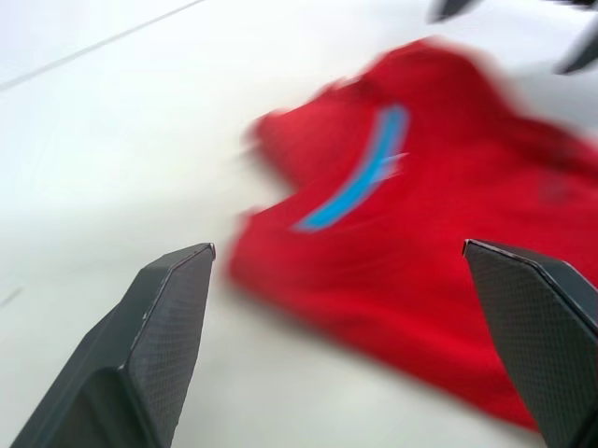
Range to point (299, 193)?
about 17.4 centimeters
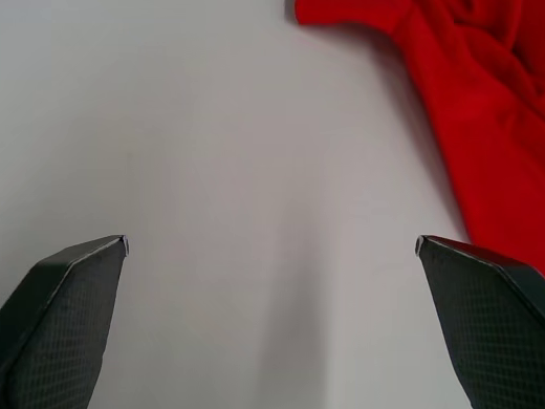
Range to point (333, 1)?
about 20.9 centimeters
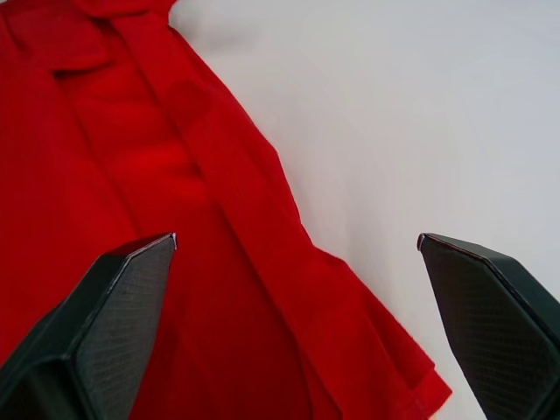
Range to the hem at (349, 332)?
about 10.6 centimeters
